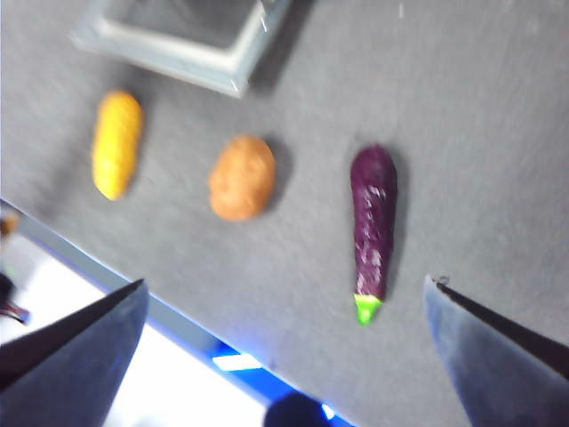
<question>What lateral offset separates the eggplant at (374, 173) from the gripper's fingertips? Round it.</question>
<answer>8 centimetres right</answer>
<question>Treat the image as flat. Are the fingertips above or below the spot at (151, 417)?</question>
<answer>above</answer>
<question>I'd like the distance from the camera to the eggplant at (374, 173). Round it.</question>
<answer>37 centimetres</answer>
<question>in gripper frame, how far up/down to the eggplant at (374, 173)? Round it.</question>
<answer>3 centimetres down</answer>
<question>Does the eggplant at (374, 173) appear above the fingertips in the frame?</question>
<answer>yes</answer>
